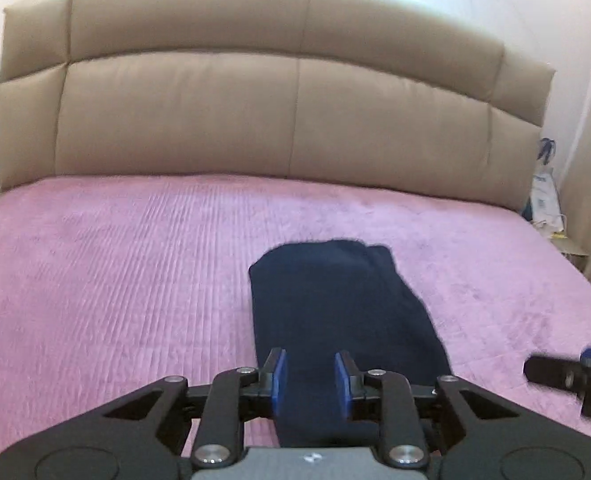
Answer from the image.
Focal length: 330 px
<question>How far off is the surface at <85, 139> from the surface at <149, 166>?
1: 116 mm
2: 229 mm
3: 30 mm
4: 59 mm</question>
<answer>2: 229 mm</answer>
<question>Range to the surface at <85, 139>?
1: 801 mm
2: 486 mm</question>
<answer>1: 801 mm</answer>
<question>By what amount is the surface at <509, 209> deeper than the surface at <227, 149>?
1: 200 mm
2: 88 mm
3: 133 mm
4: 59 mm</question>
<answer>1: 200 mm</answer>
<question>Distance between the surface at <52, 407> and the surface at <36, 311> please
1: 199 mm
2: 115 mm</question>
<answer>1: 199 mm</answer>
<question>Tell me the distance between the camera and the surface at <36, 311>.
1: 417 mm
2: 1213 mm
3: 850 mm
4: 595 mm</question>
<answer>1: 417 mm</answer>
